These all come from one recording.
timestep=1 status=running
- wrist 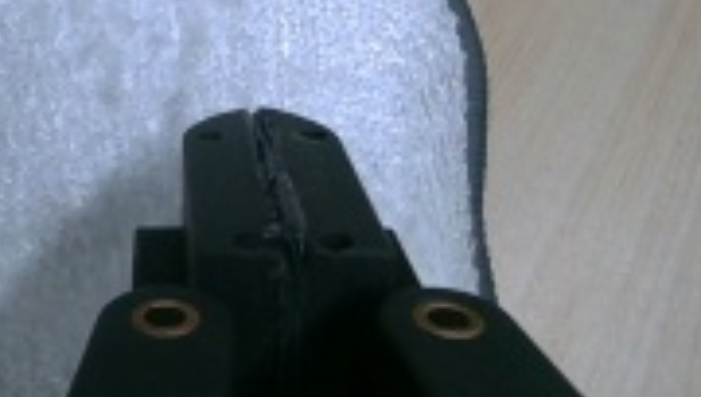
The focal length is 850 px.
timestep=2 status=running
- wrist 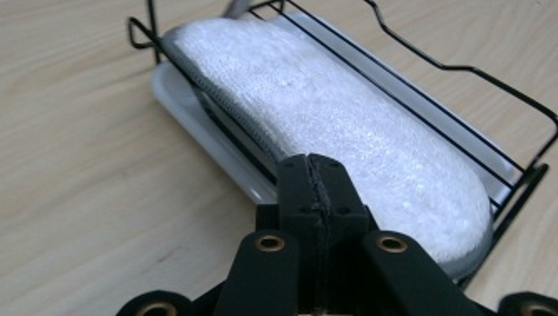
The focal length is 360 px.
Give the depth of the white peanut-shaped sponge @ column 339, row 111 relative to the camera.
The white peanut-shaped sponge @ column 339, row 111 sits about 170 mm away.
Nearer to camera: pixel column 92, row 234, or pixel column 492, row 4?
Pixel column 92, row 234, I think.
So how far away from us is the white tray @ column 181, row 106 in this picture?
195 mm or so.
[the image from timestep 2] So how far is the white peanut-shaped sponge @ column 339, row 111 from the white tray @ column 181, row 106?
I get 85 mm.
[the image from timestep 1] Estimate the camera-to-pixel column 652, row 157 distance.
It's 166 mm away.
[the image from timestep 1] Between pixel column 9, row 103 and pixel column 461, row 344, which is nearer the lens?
The nearer one is pixel column 461, row 344.
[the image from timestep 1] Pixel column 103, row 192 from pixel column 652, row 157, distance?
Estimated: 104 mm.
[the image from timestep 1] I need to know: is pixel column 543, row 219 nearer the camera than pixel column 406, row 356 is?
No
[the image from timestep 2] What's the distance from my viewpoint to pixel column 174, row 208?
It's roughly 185 mm from the lens.
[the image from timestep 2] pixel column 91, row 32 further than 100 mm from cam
Yes
